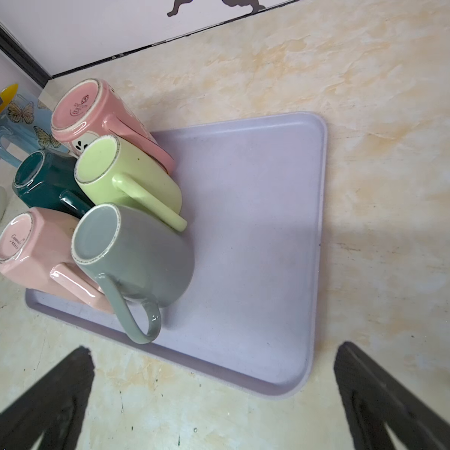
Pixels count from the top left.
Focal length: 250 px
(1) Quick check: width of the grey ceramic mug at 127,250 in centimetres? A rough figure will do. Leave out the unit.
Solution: 9
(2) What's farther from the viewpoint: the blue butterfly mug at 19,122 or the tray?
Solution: blue butterfly mug
